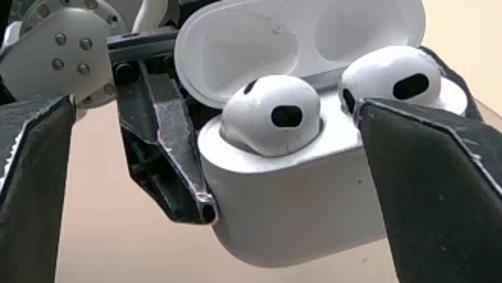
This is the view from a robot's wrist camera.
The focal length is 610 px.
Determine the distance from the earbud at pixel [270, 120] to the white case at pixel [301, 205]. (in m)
0.019 metres or so.
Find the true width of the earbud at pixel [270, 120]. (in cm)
My estimate is 1.9 centimetres.
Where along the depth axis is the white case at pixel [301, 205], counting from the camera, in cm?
11.8 centimetres, roughly.
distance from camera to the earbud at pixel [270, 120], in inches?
Depth: 4.4 inches.
